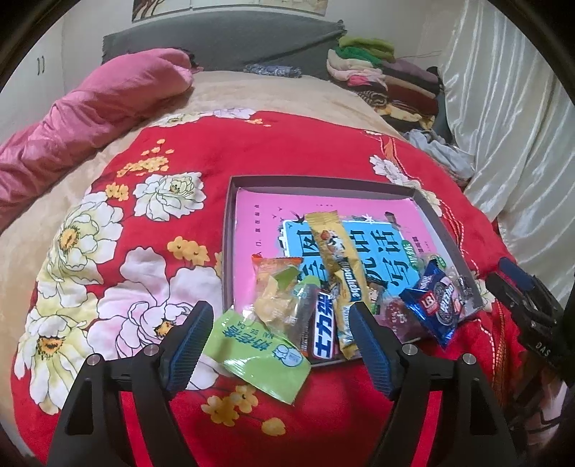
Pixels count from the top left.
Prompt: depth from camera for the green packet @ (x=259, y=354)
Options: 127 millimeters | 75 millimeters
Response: 127 millimeters

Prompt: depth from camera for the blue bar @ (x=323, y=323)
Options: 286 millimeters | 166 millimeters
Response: 166 millimeters

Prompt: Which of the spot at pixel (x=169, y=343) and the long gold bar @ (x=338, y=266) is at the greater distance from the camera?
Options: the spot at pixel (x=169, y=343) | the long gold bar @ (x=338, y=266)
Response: the long gold bar @ (x=338, y=266)

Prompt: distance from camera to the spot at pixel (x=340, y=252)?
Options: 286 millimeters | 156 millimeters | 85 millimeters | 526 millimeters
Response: 156 millimeters

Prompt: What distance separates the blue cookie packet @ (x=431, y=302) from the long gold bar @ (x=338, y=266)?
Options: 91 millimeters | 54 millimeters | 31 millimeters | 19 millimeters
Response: 91 millimeters

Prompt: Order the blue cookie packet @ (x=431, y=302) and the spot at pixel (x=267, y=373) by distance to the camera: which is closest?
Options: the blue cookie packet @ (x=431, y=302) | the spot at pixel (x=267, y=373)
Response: the spot at pixel (x=267, y=373)

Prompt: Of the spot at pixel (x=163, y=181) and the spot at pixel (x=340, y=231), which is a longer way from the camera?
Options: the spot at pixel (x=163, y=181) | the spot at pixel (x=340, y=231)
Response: the spot at pixel (x=163, y=181)

